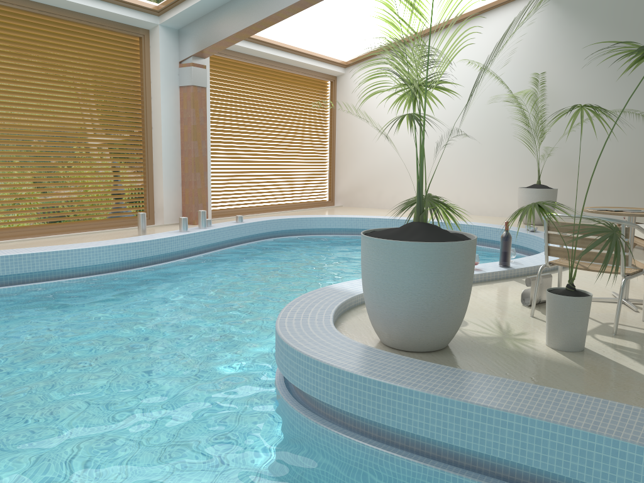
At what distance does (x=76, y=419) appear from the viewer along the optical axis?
2.82m

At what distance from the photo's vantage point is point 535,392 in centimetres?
240

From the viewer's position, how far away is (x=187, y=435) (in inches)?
105

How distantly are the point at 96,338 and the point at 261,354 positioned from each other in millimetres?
1274

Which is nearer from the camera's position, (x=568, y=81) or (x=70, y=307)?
(x=70, y=307)

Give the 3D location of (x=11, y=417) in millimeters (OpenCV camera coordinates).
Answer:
(-1579, 893, 2832)

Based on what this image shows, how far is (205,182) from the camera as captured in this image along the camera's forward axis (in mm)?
9104

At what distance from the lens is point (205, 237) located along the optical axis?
7.75m

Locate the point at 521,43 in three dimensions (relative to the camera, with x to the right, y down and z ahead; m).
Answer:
(3.80, -3.77, 10.61)

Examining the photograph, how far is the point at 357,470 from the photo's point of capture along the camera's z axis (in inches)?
94.1

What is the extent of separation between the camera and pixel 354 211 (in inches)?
469

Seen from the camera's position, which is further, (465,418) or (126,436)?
(126,436)

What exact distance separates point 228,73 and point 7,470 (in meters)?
9.00

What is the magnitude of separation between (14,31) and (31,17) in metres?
0.32

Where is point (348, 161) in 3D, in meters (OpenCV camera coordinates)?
(0.62, -1.87, 13.02)

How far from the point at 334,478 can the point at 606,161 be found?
9.52 metres

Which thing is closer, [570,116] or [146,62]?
[146,62]

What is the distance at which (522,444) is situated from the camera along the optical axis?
220cm

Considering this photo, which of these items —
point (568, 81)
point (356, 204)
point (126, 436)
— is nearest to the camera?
point (126, 436)

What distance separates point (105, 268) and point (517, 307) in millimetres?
4554

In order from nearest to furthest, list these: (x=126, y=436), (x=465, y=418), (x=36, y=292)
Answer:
(x=465, y=418)
(x=126, y=436)
(x=36, y=292)

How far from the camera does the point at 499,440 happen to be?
225cm

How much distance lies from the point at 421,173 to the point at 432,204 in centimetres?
62
